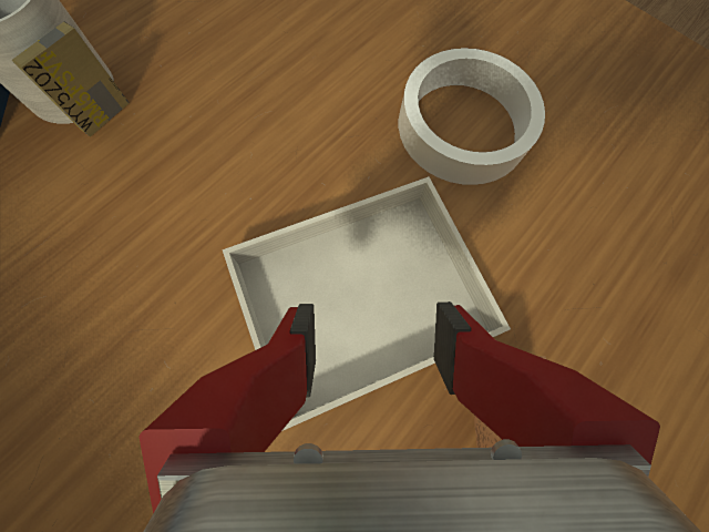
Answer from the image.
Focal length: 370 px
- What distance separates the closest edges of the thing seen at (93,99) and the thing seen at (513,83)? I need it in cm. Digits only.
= 19
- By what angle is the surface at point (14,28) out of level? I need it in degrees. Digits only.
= 90
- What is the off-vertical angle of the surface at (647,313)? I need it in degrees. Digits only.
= 90
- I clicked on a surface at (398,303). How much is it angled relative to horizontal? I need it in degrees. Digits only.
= 0
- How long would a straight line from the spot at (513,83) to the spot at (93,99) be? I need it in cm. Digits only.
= 28
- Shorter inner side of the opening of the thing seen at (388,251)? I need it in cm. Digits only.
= 9
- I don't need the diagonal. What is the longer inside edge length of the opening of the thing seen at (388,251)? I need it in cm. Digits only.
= 12
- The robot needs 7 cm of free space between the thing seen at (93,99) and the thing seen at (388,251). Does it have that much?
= yes
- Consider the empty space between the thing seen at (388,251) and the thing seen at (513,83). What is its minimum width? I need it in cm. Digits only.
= 2
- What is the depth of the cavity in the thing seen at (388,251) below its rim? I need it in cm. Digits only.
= 2
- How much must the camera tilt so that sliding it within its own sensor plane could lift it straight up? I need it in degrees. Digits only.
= 72
